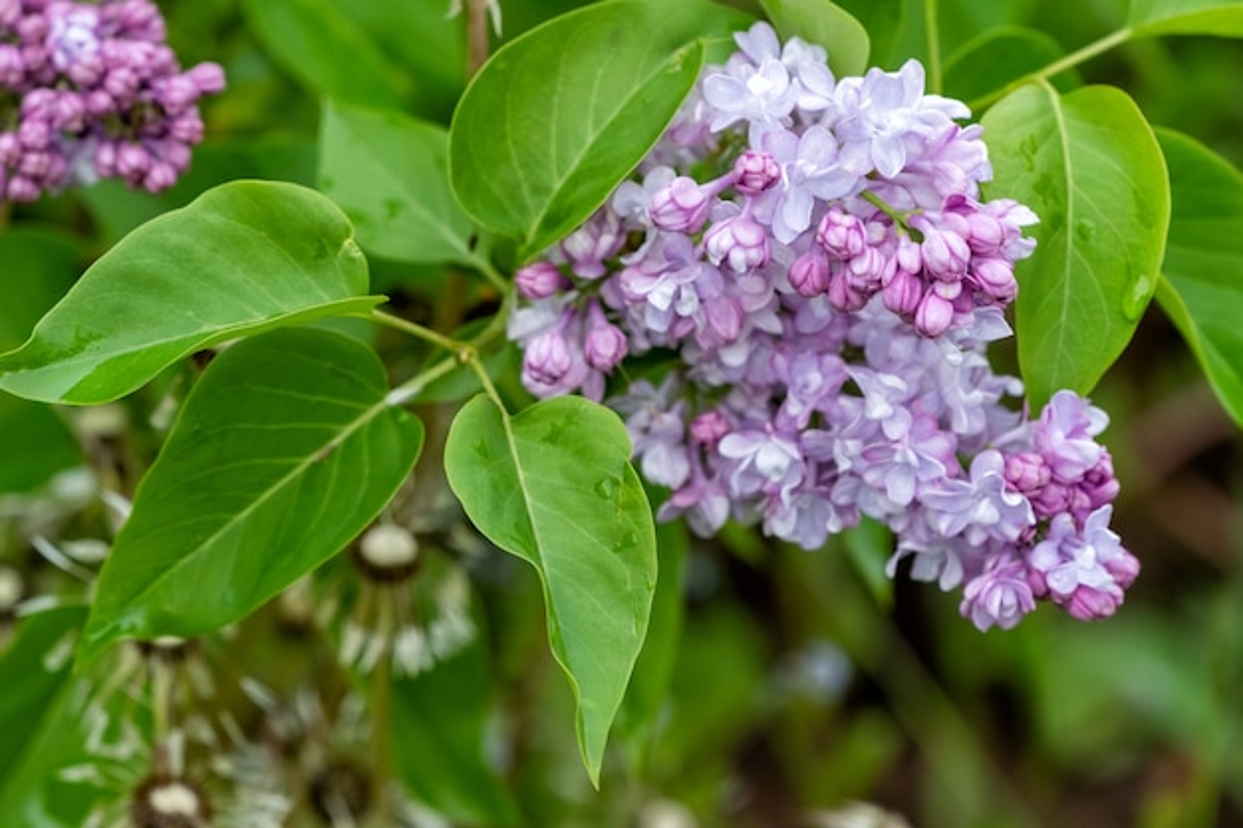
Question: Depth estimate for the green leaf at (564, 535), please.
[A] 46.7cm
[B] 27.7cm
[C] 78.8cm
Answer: [A] 46.7cm

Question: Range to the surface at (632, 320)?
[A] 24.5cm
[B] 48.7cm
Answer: [B] 48.7cm

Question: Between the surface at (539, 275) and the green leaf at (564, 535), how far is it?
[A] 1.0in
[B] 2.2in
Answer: [B] 2.2in

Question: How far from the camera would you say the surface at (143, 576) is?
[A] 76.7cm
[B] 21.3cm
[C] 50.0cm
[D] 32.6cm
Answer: [C] 50.0cm

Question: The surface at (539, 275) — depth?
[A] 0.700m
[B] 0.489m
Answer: [B] 0.489m

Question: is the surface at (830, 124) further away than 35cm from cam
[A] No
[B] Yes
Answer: [B] Yes

